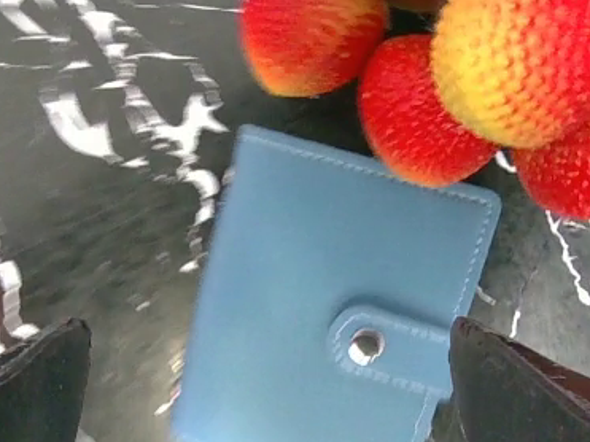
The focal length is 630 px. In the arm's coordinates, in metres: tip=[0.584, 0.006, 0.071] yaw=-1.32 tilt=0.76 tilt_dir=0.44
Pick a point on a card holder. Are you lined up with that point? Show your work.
Card holder: at (344, 267)
Going straight down, the gripper lands at: (296, 305)
Error right in the picture ≈ 0.014 m
Error up in the picture ≈ 0.012 m
Picture right, in the arm's axes = (cos(yaw), sin(yaw)) = (cos(-1.32), sin(-1.32)) = (0.248, -0.969)
Picture up, in the arm's axes = (-sin(yaw), cos(yaw)) = (0.969, 0.248)
Move = error right × picture right + error up × picture up = 0.014 × (0.248, -0.969) + 0.012 × (0.969, 0.248) = (0.015, -0.011) m
Target = tip + move = (0.584, 0.006) + (0.015, -0.011) = (0.599, -0.005) m
Length of the move = √(0.015² + (-0.011)²) = 0.019 m
Lined up (within 0.02 m)? 0.019 < 0.02, so yes
